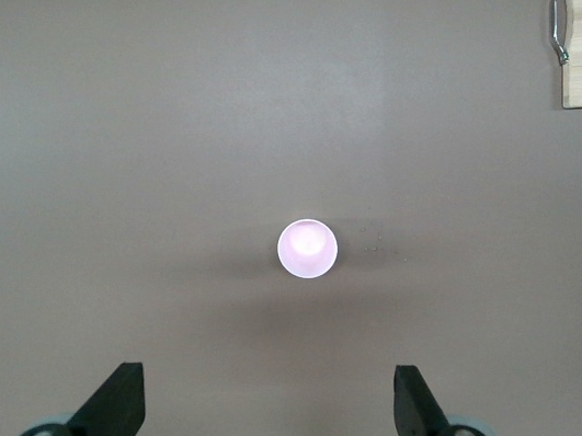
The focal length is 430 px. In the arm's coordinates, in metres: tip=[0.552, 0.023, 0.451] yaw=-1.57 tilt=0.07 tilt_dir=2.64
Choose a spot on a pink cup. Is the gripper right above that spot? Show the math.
Pink cup: at (308, 248)
Spot straight below the gripper: (302, 208)
Error right in the image ≈ 0.008 m
Error up in the image ≈ -0.052 m
Image right, in the arm's axes = (cos(yaw), sin(yaw)) = (cos(-1.57), sin(-1.57)) = (0.001, -1.000)
Image up, in the arm's axes = (-sin(yaw), cos(yaw)) = (1.000, 0.001)
Move = error right × image right + error up × image up = 0.008 × (0.001, -1.000) + (-0.052) × (1.000, 0.001) = (-0.052, -0.008) m
Target = tip + move = (0.552, 0.023) + (-0.052, -0.008) = (0.500, 0.015) m
Length of the move = √((-0.052)² + (-0.008)²) = 0.053 m
Lined up (within 0.02 m)? 0.053 ≥ 0.02, so no
